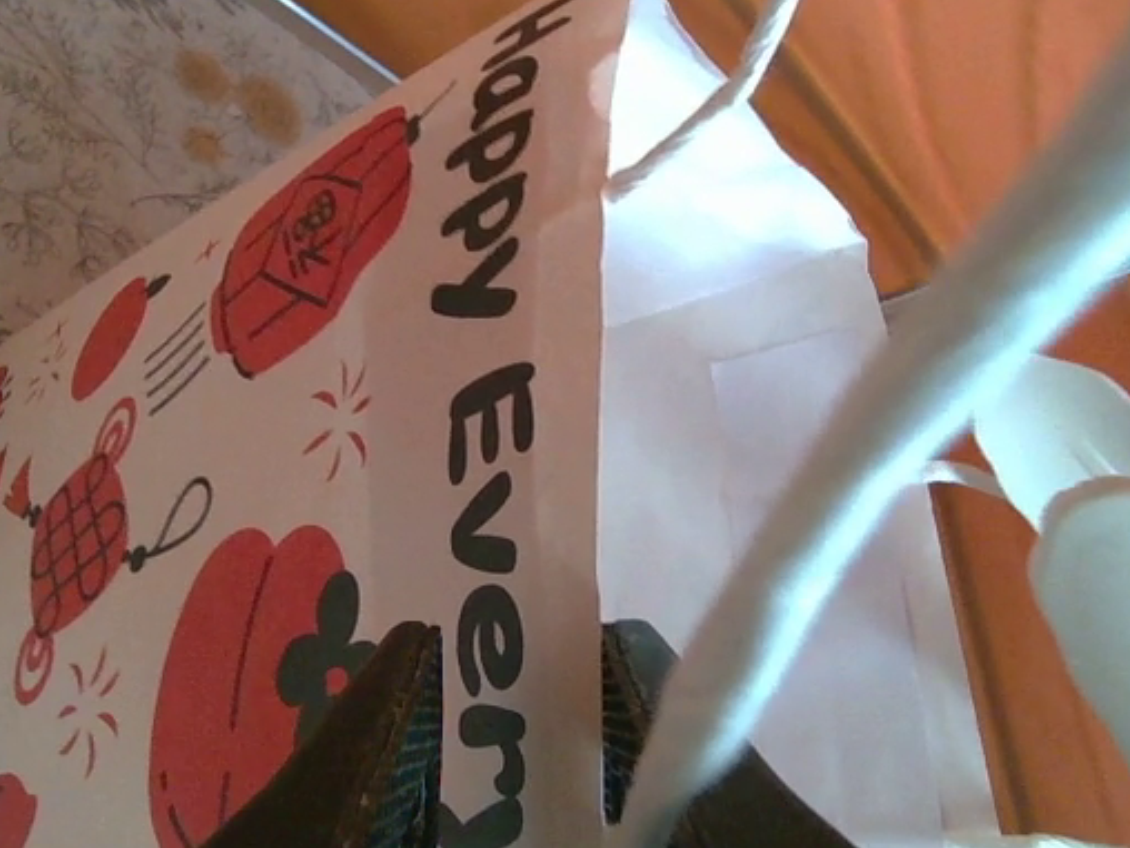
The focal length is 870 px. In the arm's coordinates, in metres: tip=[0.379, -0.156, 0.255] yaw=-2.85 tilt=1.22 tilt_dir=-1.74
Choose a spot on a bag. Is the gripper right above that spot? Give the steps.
Bag: at (330, 424)
Going straight down, the gripper lands at: (521, 659)
Gap right in the picture ~ 0.004 m
Gap up in the picture ~ 0.045 m
Picture right, in the arm's axes = (cos(yaw), sin(yaw)) = (cos(-2.85), sin(-2.85)) = (-0.958, -0.287)
Picture up, in the arm's axes = (-sin(yaw), cos(yaw)) = (0.287, -0.958)
Move = gap right * picture right + gap up * picture up = 0.004 * (-0.958, -0.287) + 0.045 * (0.287, -0.958) = (0.009, -0.044) m
Target = tip + move = (0.379, -0.156) + (0.009, -0.044) = (0.388, -0.200) m
Length of the move = sqrt(0.009**2 + (-0.044)**2) = 0.045 m
Lined up (within 0.02 m)? 0.045 >= 0.02, so no
